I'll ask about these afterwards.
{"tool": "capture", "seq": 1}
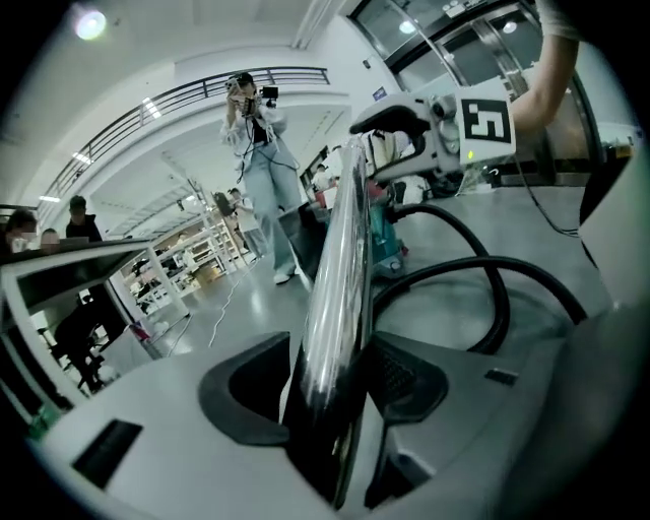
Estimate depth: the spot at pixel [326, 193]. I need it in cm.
55.8 cm
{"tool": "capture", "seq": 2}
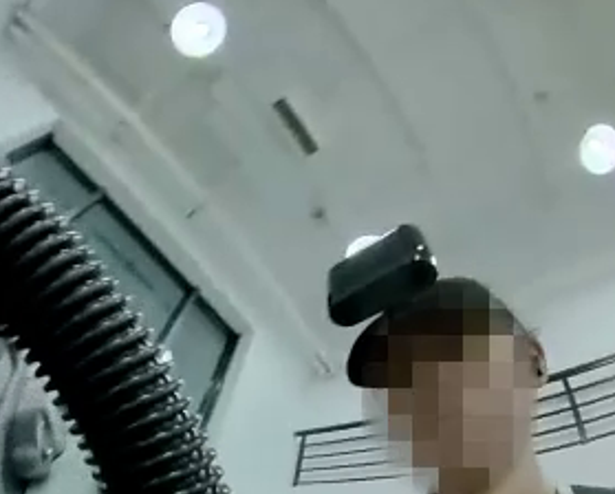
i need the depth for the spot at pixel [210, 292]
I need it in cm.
429.0 cm
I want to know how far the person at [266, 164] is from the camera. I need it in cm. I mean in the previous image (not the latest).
83.6 cm
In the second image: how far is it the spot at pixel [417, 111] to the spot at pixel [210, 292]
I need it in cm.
338.9 cm
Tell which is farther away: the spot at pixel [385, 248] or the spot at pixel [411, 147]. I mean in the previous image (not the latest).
The spot at pixel [411, 147]
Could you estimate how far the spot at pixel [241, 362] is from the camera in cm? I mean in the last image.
401.0 cm
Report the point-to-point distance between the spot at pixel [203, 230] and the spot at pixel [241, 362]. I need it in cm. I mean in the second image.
175.4 cm
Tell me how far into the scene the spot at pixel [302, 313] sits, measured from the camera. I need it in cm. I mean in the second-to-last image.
62.0 cm
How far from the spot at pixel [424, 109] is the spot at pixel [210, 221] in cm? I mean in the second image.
288.7 cm
